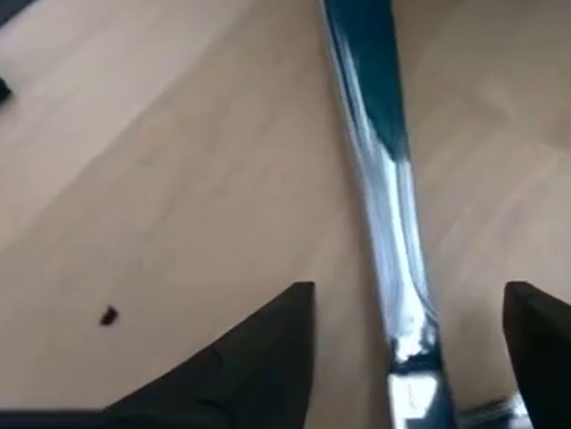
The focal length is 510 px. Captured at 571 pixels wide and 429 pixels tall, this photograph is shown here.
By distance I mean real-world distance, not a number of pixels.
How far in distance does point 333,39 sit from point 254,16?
0.074 feet

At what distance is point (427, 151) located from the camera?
0.113 meters

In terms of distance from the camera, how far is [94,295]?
0.102 metres

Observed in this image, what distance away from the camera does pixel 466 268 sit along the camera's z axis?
0.340ft

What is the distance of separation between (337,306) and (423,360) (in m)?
0.020

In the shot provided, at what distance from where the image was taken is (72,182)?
4.35 inches

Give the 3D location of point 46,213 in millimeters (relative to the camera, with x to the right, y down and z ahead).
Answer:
(-47, 0, 108)

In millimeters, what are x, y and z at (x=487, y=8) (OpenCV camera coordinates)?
(53, -55, 128)

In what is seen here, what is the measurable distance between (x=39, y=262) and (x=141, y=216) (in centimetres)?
2.0

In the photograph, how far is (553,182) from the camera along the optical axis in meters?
0.110

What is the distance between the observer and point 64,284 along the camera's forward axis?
0.338 ft

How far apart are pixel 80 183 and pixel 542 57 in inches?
4.47

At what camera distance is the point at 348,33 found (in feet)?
0.376

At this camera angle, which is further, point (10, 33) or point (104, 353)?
point (10, 33)

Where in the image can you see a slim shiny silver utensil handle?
[382,166]

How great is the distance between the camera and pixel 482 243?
105 mm

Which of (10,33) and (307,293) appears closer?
(307,293)
